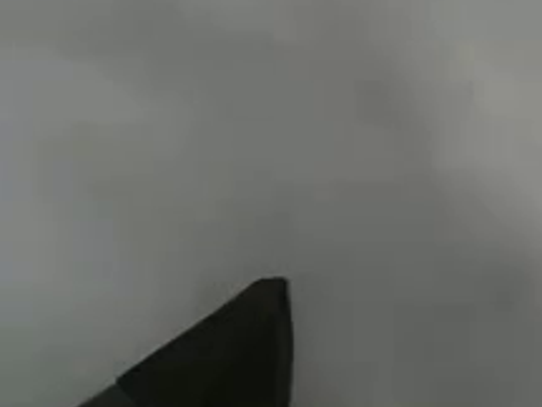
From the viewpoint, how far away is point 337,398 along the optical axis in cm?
12.2

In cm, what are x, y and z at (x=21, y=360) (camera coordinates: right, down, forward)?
(-3.3, 2.1, 11.5)

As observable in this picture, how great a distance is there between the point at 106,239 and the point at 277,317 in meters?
0.037

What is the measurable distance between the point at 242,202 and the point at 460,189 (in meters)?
0.038

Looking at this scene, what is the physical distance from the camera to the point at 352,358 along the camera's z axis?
12.4 cm

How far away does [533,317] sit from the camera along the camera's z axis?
13.3cm

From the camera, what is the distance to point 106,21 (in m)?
0.130

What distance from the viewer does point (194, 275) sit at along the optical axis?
0.123m

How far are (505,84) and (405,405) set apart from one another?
0.060 metres

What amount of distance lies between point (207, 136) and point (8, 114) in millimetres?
29

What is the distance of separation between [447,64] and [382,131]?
0.062 ft

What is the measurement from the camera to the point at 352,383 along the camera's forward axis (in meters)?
0.123

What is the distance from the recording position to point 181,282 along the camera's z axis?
0.122 m

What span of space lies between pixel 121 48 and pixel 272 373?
0.061 m

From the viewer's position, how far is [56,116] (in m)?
0.124

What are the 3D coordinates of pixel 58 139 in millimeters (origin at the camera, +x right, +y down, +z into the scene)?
(-31, -10, 123)

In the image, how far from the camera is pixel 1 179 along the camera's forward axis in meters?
0.120

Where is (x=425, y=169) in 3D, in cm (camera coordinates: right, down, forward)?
(2.6, -0.6, 13.5)
